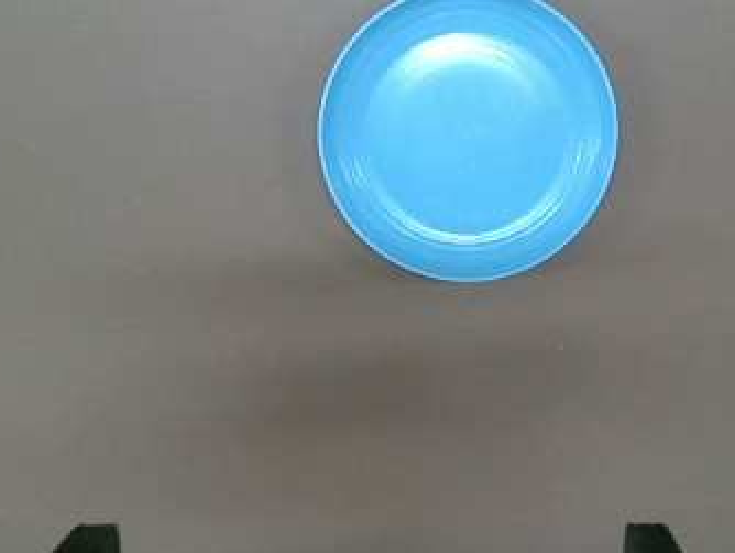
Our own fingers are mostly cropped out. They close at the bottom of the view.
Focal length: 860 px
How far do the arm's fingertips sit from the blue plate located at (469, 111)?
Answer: 440 mm
